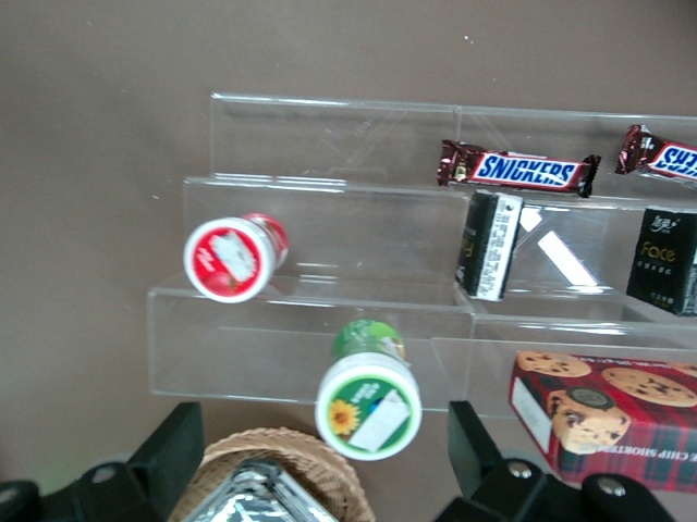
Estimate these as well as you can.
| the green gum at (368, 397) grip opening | 5 cm |
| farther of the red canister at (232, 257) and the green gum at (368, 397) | the red canister |
